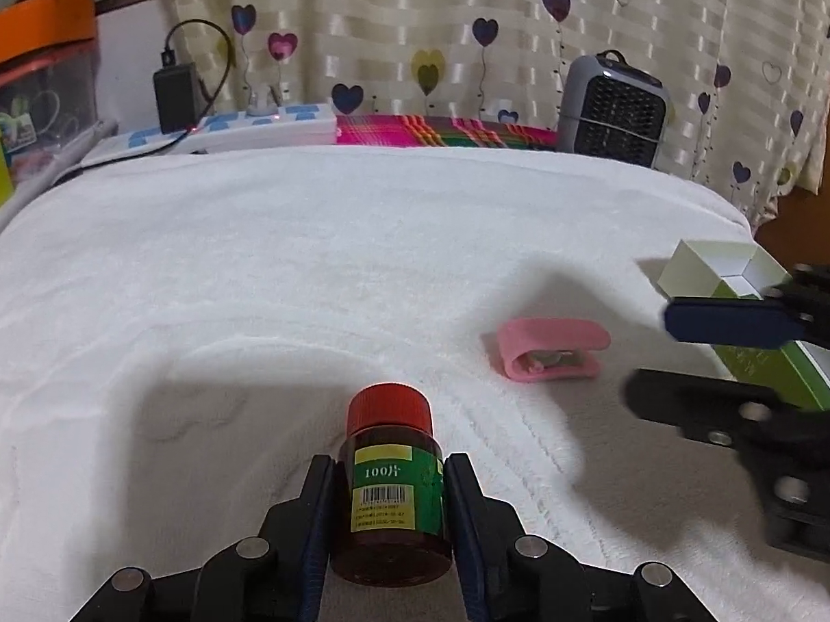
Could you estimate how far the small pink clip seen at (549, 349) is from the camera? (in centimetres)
about 15.8 centimetres
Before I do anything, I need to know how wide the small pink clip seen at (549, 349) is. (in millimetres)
about 26 millimetres
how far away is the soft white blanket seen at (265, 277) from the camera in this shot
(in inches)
about 7.6 inches
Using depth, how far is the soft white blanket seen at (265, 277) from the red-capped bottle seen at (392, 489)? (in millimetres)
about 134 millimetres
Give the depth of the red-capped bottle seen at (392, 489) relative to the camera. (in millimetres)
about 94 millimetres
